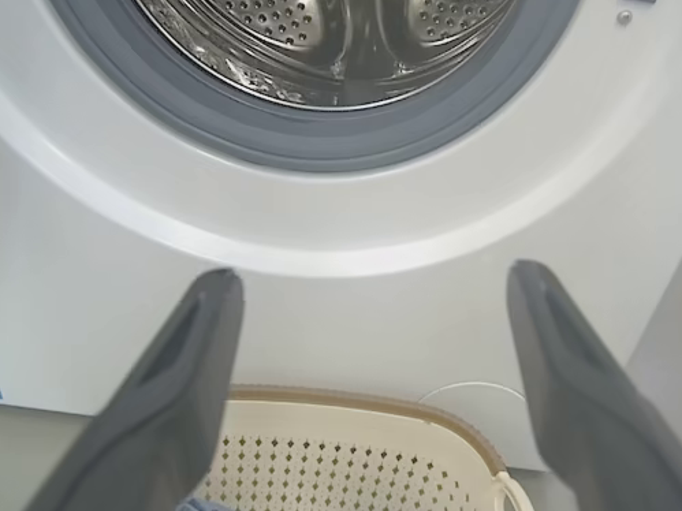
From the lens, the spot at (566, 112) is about 403 mm away.
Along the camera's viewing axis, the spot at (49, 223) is 463 mm out.
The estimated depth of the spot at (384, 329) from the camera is 508 mm.
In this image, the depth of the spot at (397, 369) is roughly 533 mm.
